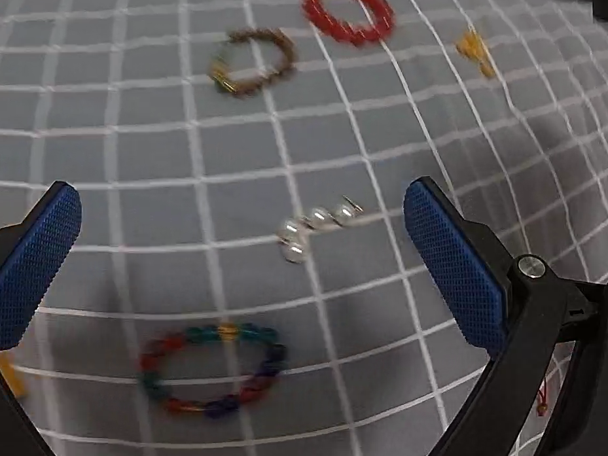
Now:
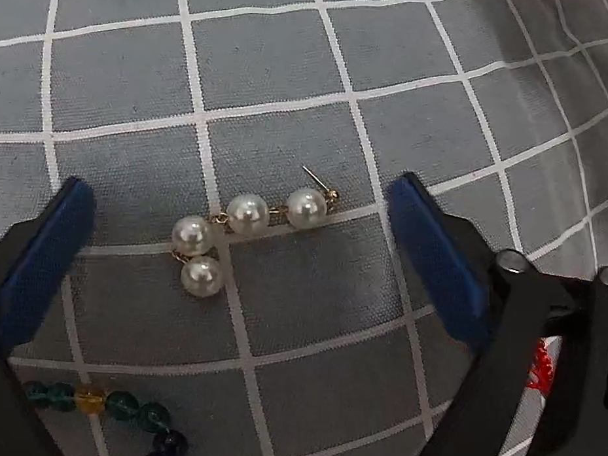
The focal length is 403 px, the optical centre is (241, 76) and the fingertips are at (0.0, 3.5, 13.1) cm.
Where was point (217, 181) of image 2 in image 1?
[300, 202]
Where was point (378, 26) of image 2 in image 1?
[381, 117]
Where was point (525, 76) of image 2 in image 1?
[473, 141]
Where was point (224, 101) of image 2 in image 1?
[299, 159]
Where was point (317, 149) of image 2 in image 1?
[349, 185]
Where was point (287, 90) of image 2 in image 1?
[332, 153]
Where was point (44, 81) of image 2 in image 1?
[194, 150]
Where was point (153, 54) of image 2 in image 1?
[258, 136]
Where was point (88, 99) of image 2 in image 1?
[223, 160]
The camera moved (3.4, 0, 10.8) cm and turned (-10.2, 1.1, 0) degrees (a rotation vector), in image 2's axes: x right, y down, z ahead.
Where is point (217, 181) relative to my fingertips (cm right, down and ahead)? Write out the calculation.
Same point in image 1: (300, 202)
Lens distortion: small
Without the rotation = (300, 202) rotated by (10.2, -1.1, 0) degrees = (290, 126)
Parallax in x = 290 - 217 = 73 px
Pixels from centre = 290 - 241 = 49 px
Depth = (focal length * move right - pixels from centre * move ahead) / parallax = (403 * 3.4 - 49 * 10.8) / 73 = (1370.2 - 529.2) / 73 = 841 / 73 = 11.5 cm
Right of the camera = (x - centre x) * depth / focal length = (217 - 241) * 11.5 / 403 = -0.7 cm
Down from the camera = (y - centre y) * depth / focal length = (181 - 76) * 11.5 / 403 = 3.0 cm
Offset = (right, down, depth) - fingertips = (-0.7, 3.0, 11.5) - (0.0, 3.5, 13.1) = (-0.7, -0.5, -1.6) cm
If I closed now, would that point be between the fingertips? yes
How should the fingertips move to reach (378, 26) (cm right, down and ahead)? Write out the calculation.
Same point in image 1: (381, 117)
Lens distortion: too large to triangulate
Depth ≈ 14.4 cm
Right of the camera ≈ 5.2 cm
Down from the camera ≈ -1.9 cm
Offset = (right, down, depth) - fingertips = (5.2, -1.9, 14.4) - (0.0, 3.5, 13.1) = (5.2, -5.4, 1.3) cm
If I closed now, would that point be between the fingertips? no
